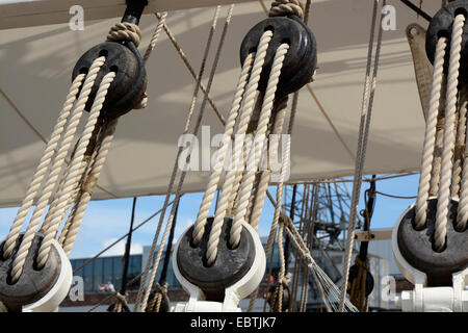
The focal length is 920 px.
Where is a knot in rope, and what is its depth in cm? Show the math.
Pixel: (125, 33)
Edges: (109, 32), (140, 33)
Apparent span = √((140 - 109)² + (33 - 32)²) = 31 px
Actual span ≈ 11.8 cm
Depth = focal length × actual span / apparent span = 920 × 11.8 / 31 = 350.2 cm
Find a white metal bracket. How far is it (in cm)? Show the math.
Pixel: (229, 291)
Edges: (172, 311), (265, 260)
Apparent span = √((265 - 172)² + (311 - 260)²) = 106 px
Actual span ≈ 31.8 cm
Depth = focal length × actual span / apparent span = 920 × 31.8 / 106 = 276.0 cm
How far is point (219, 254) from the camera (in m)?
2.76
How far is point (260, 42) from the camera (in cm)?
308.0
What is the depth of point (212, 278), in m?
2.74
